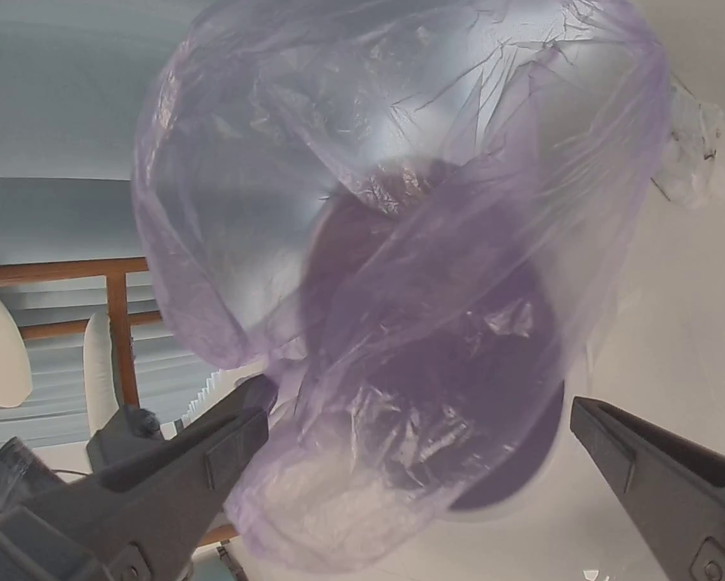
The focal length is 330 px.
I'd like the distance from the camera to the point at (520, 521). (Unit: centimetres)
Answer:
38.0 centimeters.
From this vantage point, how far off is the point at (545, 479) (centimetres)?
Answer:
It's about 35.0 centimeters away.
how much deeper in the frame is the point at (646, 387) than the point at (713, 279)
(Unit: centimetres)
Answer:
5.5 centimeters.
